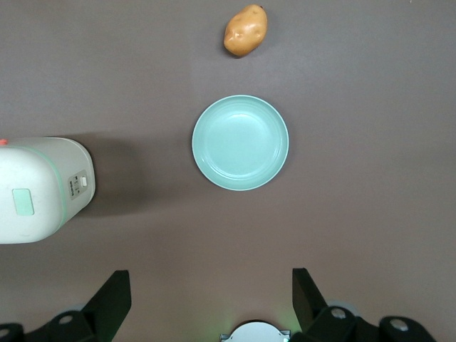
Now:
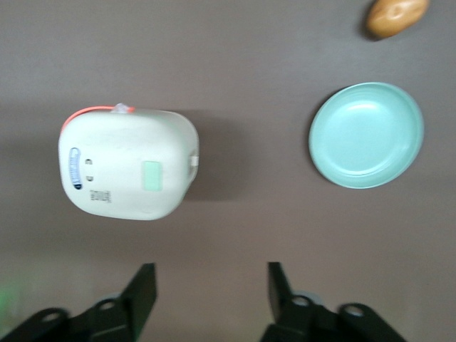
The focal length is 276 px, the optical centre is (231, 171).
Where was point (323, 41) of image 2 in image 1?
[192, 62]
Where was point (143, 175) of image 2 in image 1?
[14, 202]
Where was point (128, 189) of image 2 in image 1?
[3, 216]
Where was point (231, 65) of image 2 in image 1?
[112, 89]
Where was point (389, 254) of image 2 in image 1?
[286, 246]
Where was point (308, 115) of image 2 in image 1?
[190, 128]
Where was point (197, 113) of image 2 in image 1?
[89, 136]
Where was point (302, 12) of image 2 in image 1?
[168, 37]
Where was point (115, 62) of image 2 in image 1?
[1, 93]
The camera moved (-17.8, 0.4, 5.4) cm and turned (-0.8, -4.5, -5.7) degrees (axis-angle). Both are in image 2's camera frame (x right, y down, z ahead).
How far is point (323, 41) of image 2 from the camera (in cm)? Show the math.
In image 1: (192, 62)
Lens distortion: small
Without the rotation = (192, 62) rotated by (0.8, 4.5, 5.7) degrees = (225, 56)
Parallax in x = 225 − 323 = -98 px
Pixels from centre = 225 − 231 = -6 px
Depth = (focal length × move right − pixels from centre × move ahead) ÷ parallax = (276 × (-17.8) − (-6) × 5.4) ÷ (-98) = (-4912.8 − (-32.4)) ÷ (-98) = -4880.4 ÷ (-98) = 49.8 cm
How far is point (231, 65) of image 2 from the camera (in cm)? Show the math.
In image 1: (112, 89)
Lens distortion: small
Without the rotation = (112, 89) rotated by (0.8, 4.5, 5.7) degrees = (145, 77)
Parallax in x = 145 − 231 = -86 px
Pixels from centre = 145 − 231 = -86 px
Depth = (focal length × move right − pixels from centre × move ahead) ÷ parallax = (276 × (-17.8) − (-86) × 5.4) ÷ (-86) = (-4912.8 − (-464.4)) ÷ (-86) = -4448.4 ÷ (-86) = 51.7 cm
